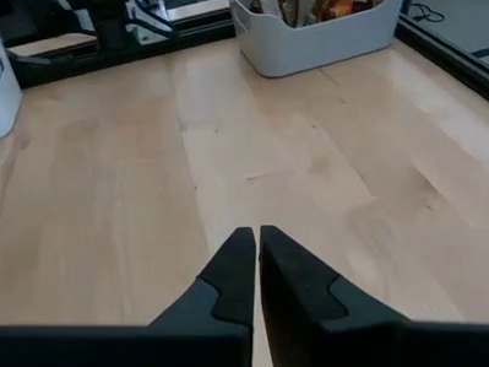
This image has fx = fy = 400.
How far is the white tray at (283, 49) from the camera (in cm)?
48.4
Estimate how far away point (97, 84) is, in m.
0.553
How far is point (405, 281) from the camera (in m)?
0.262
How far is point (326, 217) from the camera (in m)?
0.312
